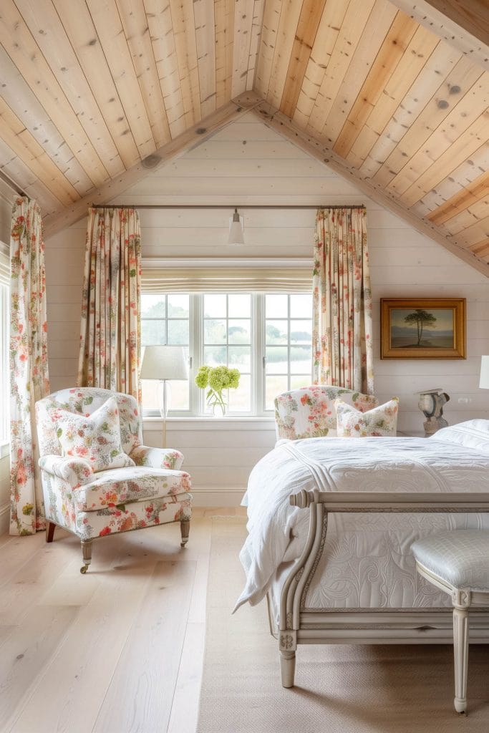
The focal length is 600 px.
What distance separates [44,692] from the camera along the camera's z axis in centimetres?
212

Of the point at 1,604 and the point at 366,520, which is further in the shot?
the point at 1,604

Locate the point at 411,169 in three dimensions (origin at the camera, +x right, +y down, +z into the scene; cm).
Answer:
(125, -148, 448)

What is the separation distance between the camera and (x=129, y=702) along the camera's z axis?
6.80 feet

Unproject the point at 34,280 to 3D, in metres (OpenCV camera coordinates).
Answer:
(-1.55, -0.63, 4.41)

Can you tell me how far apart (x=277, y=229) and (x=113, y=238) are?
1379mm

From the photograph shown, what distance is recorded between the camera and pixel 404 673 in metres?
2.29

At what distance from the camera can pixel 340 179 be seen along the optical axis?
16.8 feet

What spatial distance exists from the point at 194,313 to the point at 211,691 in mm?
3482

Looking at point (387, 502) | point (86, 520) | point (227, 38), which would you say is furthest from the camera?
point (227, 38)

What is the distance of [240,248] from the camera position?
5098mm

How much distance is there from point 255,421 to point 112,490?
5.92 ft

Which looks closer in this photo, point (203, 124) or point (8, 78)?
point (8, 78)

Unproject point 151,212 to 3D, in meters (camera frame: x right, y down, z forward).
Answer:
(-0.79, -1.31, 5.09)

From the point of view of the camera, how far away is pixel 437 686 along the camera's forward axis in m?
2.20

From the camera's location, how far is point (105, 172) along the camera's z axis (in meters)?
4.83

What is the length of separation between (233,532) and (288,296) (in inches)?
82.7

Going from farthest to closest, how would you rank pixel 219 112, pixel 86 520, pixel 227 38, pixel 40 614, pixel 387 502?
pixel 219 112, pixel 227 38, pixel 86 520, pixel 40 614, pixel 387 502

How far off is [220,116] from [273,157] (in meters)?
0.56

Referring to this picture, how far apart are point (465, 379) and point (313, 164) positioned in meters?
2.25

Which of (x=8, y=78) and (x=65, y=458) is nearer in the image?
(x=8, y=78)

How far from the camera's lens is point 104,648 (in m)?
2.47

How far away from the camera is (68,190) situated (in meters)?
4.75
